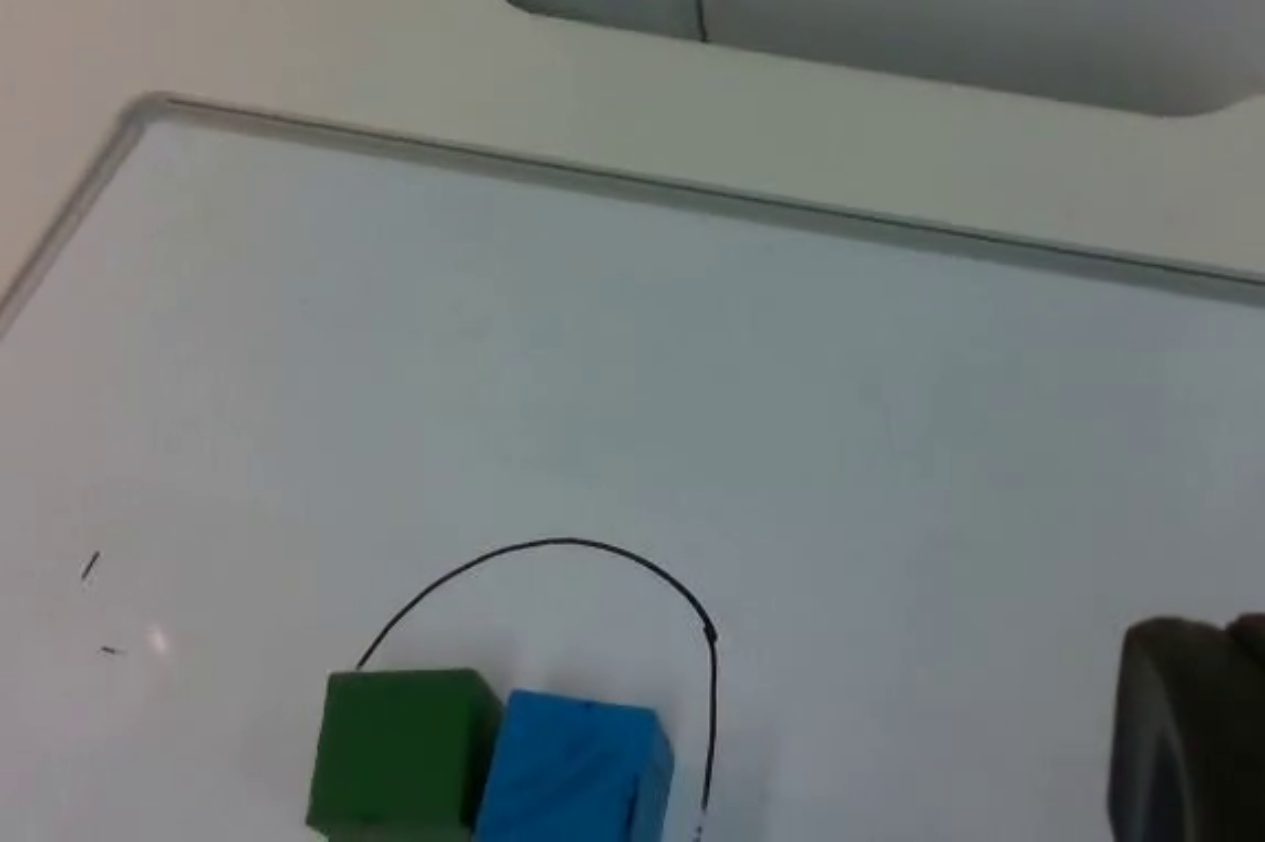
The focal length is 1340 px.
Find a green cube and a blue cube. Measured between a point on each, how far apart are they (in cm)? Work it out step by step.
Green cube: at (408, 737), depth ≈ 43.7 cm
Blue cube: at (580, 770), depth ≈ 42.3 cm
Offset across the image ≈ 5.7 cm
Depth offset = 43.7 - 42.3 = 1.4 cm
Total distance = √(offset across the image² + depth offset²) = √(5.7² + 1.4²) = 5.9 cm
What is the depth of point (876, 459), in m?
0.532
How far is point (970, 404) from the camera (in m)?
0.541
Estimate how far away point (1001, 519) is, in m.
0.513
